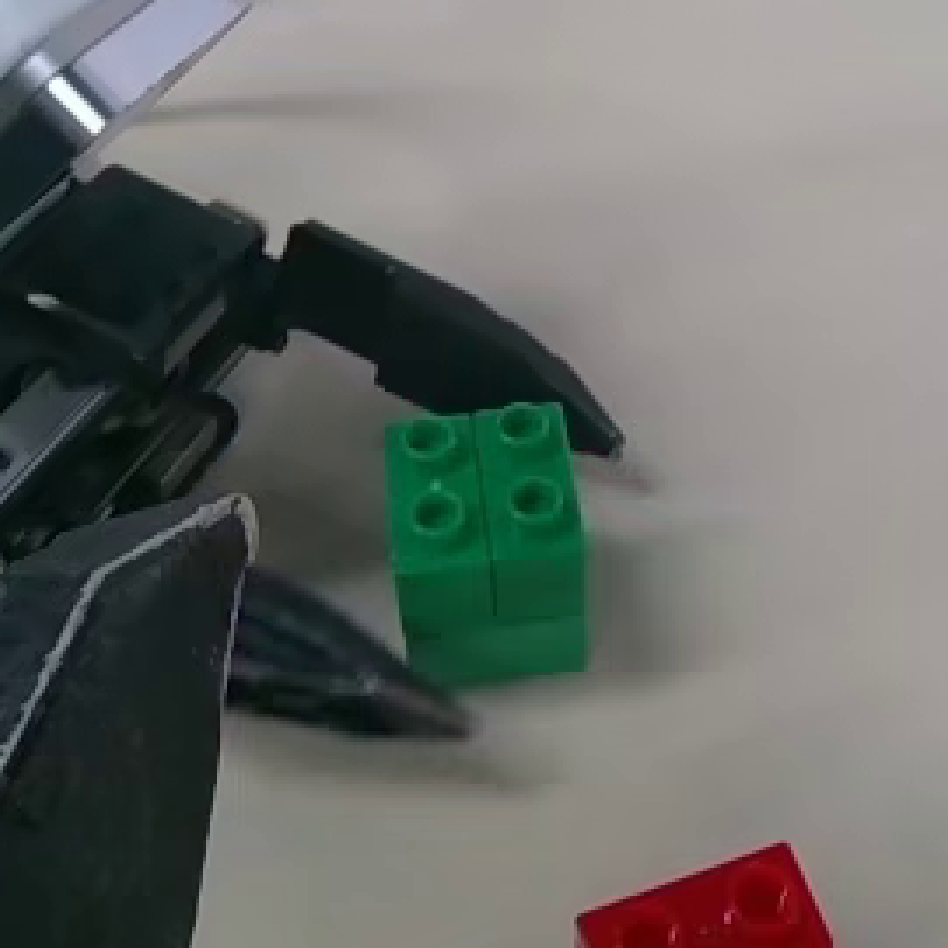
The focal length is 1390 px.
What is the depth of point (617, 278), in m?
0.30
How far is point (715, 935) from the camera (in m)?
0.18
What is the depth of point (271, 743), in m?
0.23
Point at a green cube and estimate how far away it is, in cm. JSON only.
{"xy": [442, 550], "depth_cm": 21.8}
